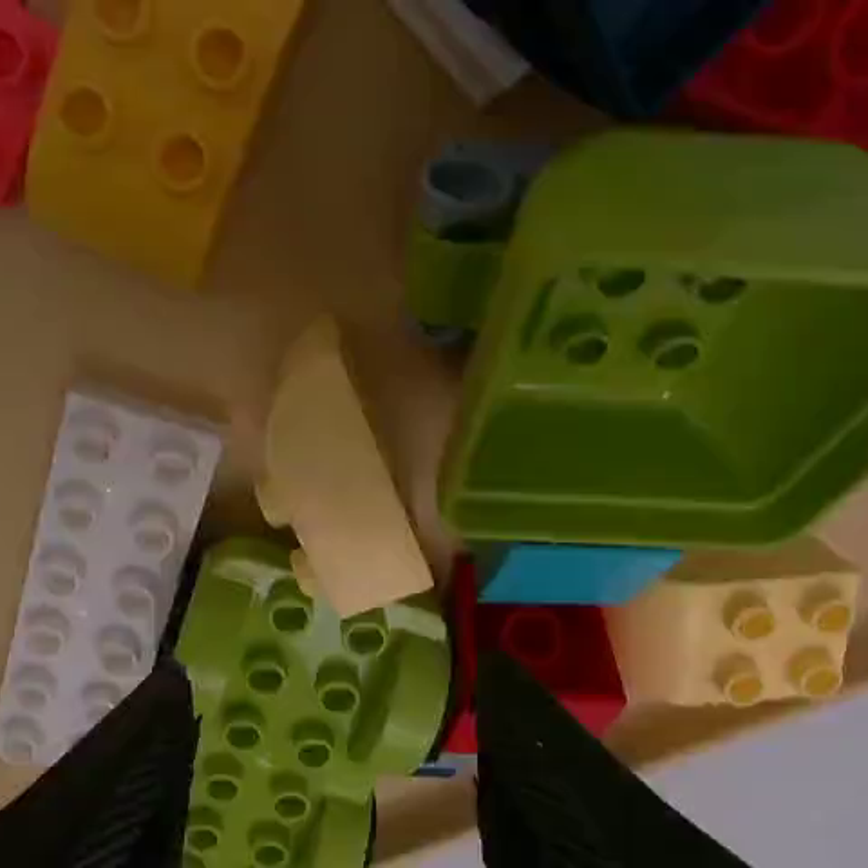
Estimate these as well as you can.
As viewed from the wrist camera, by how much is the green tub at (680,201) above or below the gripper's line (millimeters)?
Up 62 mm.
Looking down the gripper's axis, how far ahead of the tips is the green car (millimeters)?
Roughly 40 mm.
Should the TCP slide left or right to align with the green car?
Left.
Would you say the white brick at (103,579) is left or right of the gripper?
Left.
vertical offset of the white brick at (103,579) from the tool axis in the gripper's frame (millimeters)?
Down 21 mm.
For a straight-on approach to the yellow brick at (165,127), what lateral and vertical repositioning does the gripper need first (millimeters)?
Left 27 mm; up 68 mm.
